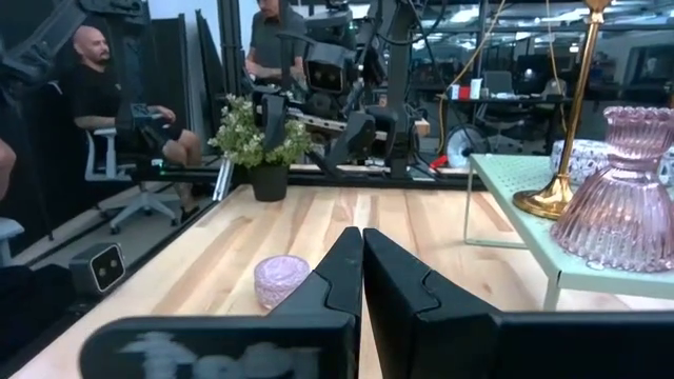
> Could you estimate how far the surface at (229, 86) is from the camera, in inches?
29.1 in
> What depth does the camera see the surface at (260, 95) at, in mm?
419 mm
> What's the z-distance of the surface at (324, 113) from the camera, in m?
0.418 m
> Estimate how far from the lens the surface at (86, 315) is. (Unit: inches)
14.3 in
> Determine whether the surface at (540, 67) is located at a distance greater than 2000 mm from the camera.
yes
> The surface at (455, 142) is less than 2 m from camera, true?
no
